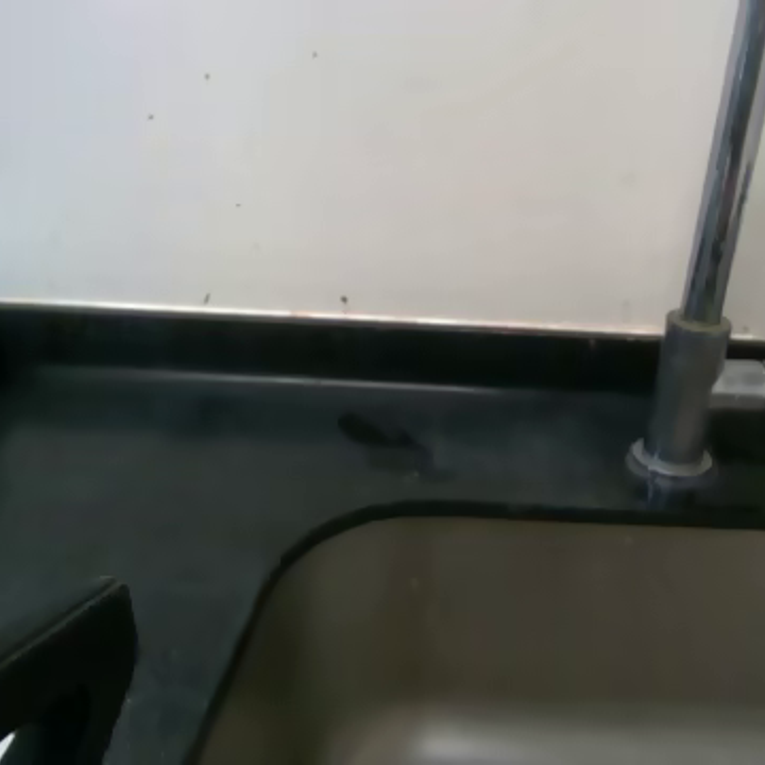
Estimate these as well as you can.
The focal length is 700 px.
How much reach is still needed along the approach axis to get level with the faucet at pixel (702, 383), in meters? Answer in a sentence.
Projected onto the approach axis, the distance from the fingertips to the faucet at pixel (702, 383) comes to 0.288 m.
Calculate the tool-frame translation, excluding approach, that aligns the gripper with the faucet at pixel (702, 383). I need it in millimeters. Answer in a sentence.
Aligning the claw with the faucet at pixel (702, 383) in the gripper's own frame takes 128 mm to the right and 111 mm down.
